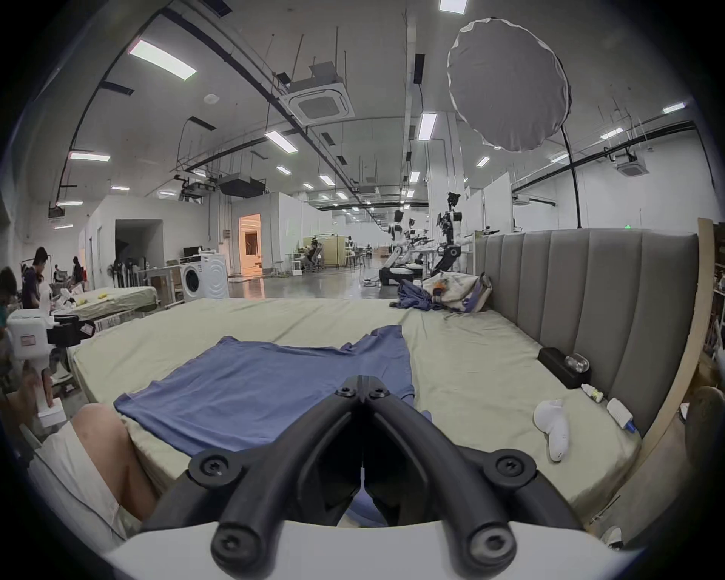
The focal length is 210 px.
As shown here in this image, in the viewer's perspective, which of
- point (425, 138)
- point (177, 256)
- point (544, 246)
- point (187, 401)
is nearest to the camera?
point (187, 401)

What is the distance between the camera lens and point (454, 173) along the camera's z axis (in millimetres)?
5446

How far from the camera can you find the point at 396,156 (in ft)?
23.818

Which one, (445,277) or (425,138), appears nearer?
(445,277)

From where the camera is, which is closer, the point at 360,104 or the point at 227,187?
the point at 360,104

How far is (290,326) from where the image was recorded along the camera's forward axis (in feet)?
2.652

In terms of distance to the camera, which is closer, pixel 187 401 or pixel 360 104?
pixel 187 401

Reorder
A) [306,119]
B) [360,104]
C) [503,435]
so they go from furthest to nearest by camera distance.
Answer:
[360,104]
[306,119]
[503,435]

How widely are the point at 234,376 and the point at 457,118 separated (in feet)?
26.359

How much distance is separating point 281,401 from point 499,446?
402mm

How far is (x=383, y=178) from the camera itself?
26.272 ft

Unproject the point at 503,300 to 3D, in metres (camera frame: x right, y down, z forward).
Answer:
(0.589, 0.044, 0.771)

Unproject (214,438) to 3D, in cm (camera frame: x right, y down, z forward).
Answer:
(-24.7, 24.8, 24.5)

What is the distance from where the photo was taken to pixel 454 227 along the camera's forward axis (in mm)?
2453

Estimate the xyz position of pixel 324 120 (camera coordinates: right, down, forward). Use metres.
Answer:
(-0.714, -3.167, 3.150)

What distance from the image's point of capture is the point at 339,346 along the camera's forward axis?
2.086 ft

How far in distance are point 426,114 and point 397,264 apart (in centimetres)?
324.1

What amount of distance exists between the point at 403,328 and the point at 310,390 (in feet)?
1.424

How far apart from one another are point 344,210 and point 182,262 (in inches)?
252.50

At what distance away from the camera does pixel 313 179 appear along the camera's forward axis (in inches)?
306.65

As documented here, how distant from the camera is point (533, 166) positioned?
18.361 ft

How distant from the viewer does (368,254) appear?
790.1 cm

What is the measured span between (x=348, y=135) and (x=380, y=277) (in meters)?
5.531
